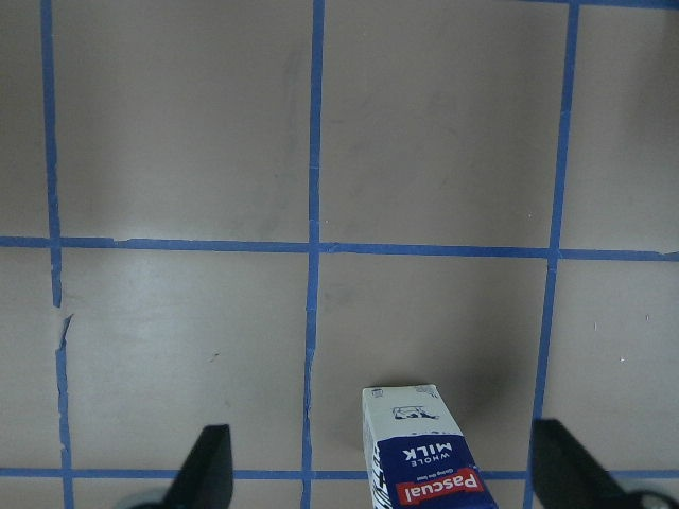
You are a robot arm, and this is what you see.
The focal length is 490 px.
Prompt: Taking depth into account, what's the distance between the spot at 48,341 and the spot at 428,110? Round it.
Response: 17 in

Prompt: Can you tell how far the spot at 428,110 is from the camera? Round it.
Response: 18 in

Prompt: So how far away from us is the spot at 638,161 in this picture? Round it.
Response: 19 in

Prompt: I want to know how far the spot at 281,281 is from the camera. Round it.
Response: 19 in

Prompt: I'd like to know the distance between the spot at 518,349 and the spot at 44,70. Round it.
Response: 21 in

Prompt: Checking: how far is the spot at 281,281 from the spot at 638,161? Round it.
Response: 14 in

Prompt: What distance is the spot at 44,70 from the camera at? Round it.
Response: 17 in

Prompt: i need the depth for the spot at 518,349
Round it.
Response: 20 in

